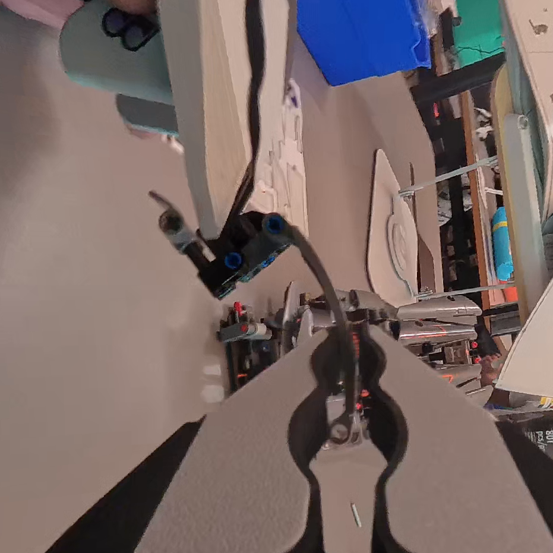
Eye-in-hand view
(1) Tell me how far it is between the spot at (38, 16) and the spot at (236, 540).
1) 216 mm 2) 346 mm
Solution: 1
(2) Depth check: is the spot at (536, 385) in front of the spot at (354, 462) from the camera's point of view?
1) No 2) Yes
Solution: 1
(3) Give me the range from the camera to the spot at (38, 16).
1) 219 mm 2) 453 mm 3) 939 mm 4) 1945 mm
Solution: 1
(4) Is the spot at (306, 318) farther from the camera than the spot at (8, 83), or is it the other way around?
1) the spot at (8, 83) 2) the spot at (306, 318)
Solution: 2
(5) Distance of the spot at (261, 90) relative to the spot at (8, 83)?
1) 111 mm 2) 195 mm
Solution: 1
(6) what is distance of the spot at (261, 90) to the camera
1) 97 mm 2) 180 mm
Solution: 2
